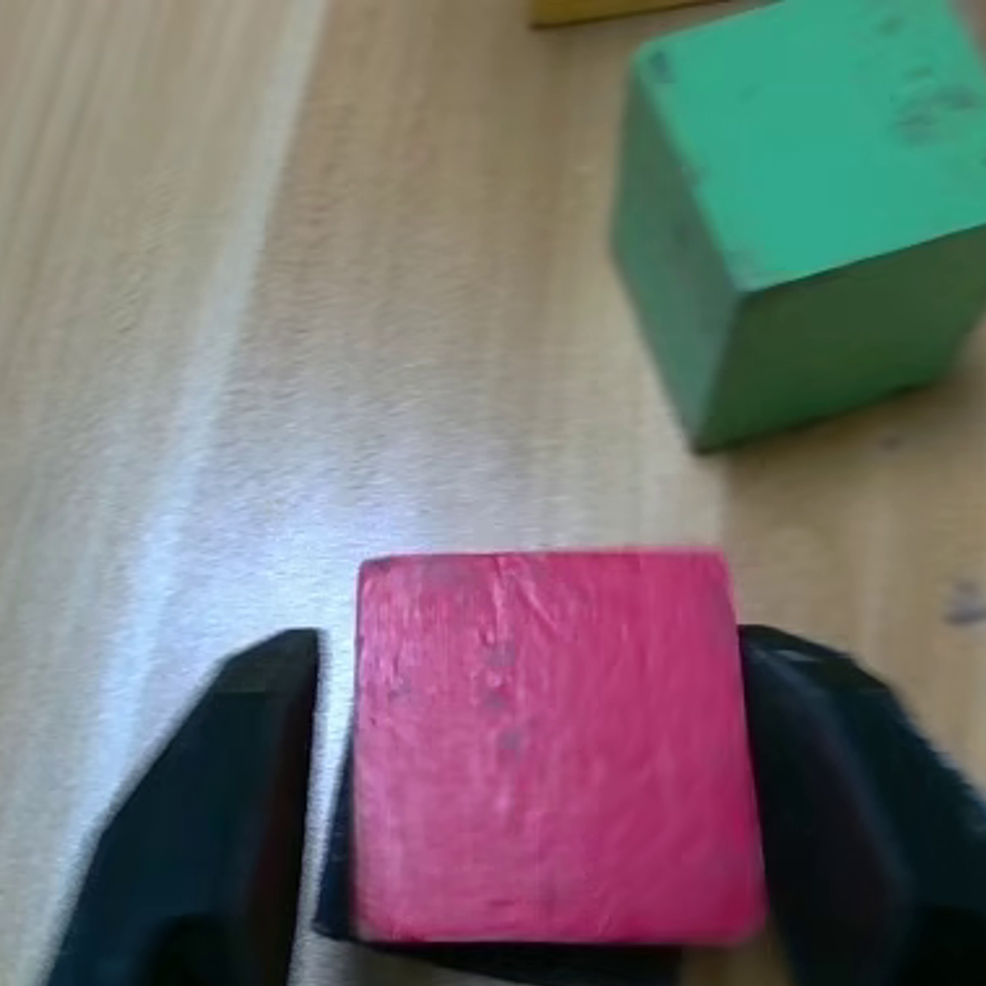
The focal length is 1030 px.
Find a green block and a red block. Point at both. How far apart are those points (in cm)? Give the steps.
Green block: pixel (833, 183), depth ~ 12.3 cm
Red block: pixel (555, 792), depth ~ 10.6 cm
Difference in the image plane ~ 7.9 cm
Depth difference = 12.3 - 10.6 = 1.7 cm
Straight-line distance = sqrt(difference in the image plane**2 + depth difference**2) = sqrt(7.9**2 + 1.7**2) = 8.1 cm
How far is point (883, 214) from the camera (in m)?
0.122
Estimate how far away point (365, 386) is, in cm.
15.9
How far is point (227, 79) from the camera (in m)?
0.180
